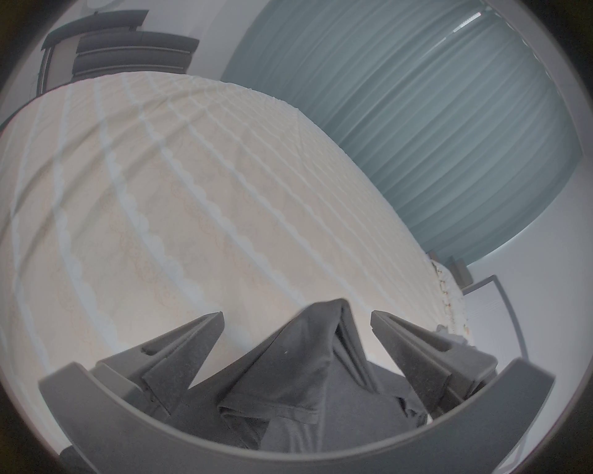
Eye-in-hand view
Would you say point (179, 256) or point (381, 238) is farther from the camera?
It's point (381, 238).
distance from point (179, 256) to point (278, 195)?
Looks like 18 cm.
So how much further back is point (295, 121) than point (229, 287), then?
Depth difference is 52 cm.
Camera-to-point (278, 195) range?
Depth: 26 cm.
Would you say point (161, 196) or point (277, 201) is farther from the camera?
That would be point (277, 201).
